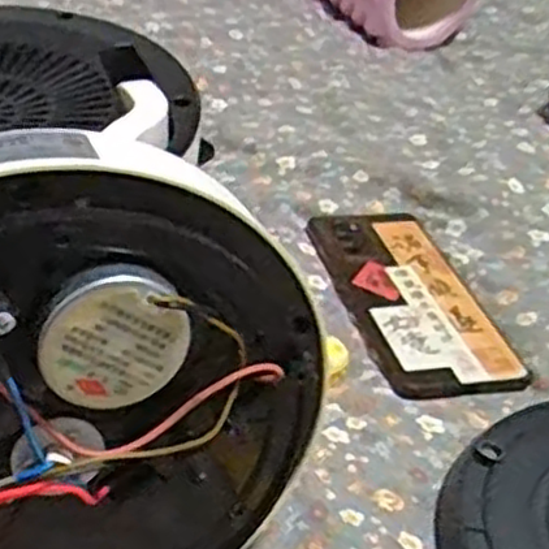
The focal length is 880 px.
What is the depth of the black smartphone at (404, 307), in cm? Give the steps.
Edge pixels: (309, 220), (529, 383)
Actual span across the line of sight ≈ 16.3 cm
Span in the image = √((529 - 309)² + (383 - 220)²) = 274 px
Depth = focal length · actual span / span in the image = 880 · 16.3 / 274 = 52.4 cm
